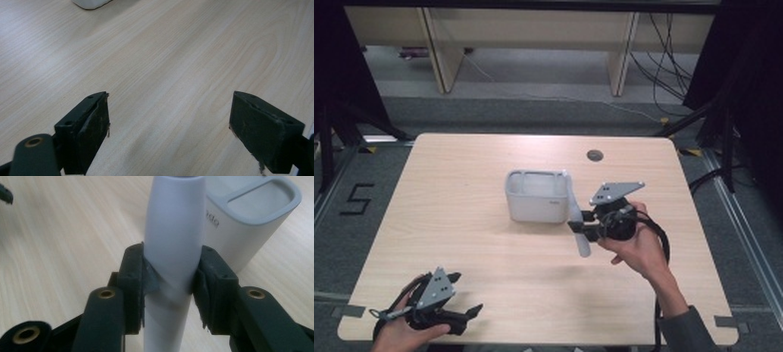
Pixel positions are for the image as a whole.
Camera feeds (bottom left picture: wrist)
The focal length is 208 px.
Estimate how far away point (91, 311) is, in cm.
6.1
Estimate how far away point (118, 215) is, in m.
0.32
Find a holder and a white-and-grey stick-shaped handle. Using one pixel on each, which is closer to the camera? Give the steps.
Holder: at (244, 218), depth ≈ 16.1 cm
White-and-grey stick-shaped handle: at (173, 232), depth ≈ 7.8 cm
Compare the depths: 7.8 < 16.1
Closer: white-and-grey stick-shaped handle
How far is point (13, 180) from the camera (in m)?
0.36
